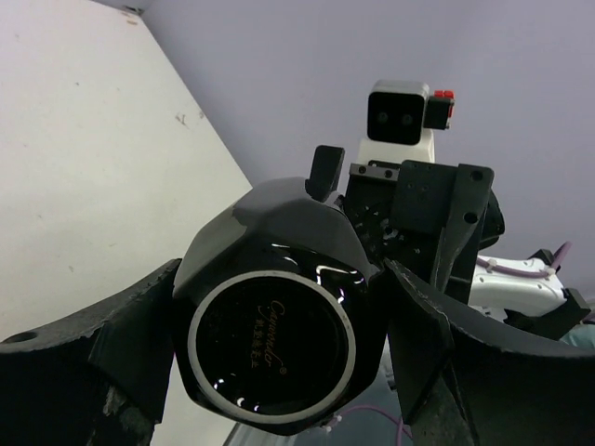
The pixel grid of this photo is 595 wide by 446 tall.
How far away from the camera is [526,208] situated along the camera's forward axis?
70.4 centimetres

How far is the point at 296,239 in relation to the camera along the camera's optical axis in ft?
0.379

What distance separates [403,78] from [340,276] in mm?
689

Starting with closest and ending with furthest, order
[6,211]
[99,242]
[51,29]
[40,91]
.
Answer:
[6,211] < [99,242] < [40,91] < [51,29]

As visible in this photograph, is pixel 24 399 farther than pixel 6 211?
No

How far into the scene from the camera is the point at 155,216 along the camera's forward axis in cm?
52.0

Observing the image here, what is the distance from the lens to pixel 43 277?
0.356 meters

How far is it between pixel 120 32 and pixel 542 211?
0.880 metres

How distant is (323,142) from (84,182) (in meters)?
0.477

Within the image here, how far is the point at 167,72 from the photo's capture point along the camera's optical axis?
744mm

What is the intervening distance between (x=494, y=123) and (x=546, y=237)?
250 millimetres

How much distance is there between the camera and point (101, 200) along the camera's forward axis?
45.8 centimetres

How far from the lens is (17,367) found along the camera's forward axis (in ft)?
0.208

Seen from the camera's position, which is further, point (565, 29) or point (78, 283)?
point (565, 29)

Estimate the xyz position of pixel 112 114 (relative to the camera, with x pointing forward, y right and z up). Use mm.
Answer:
(550, -292, 170)

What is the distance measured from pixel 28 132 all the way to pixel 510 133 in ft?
2.490

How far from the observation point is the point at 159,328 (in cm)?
12.0

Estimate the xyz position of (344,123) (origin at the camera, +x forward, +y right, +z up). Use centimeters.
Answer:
(76.0, 8.6, 21.6)

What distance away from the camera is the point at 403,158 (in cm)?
28.0

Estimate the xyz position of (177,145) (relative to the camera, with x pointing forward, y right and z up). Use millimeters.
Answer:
(647, -226, 144)

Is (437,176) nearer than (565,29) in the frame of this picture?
Yes

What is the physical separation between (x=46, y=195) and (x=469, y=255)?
432mm

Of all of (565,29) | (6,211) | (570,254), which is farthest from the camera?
(570,254)
